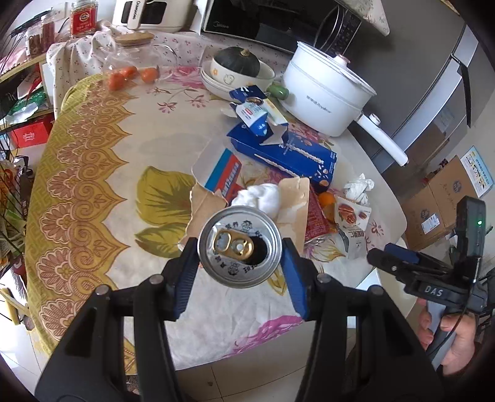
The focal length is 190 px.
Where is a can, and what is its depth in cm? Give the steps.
Location: (239, 243)
Opposite edges: (209, 219), (271, 274)
Span in the image = sqrt((271 - 209)^2 + (274 - 219)^2) = 83 px
Actual span: about 4.7 cm
Depth = focal length * actual span / span in the image = 190 * 4.7 / 83 = 10.8 cm
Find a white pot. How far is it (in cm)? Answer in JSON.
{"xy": [327, 96], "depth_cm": 33.6}
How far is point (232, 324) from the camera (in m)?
0.164
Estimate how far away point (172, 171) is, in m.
0.245
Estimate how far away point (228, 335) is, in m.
0.156
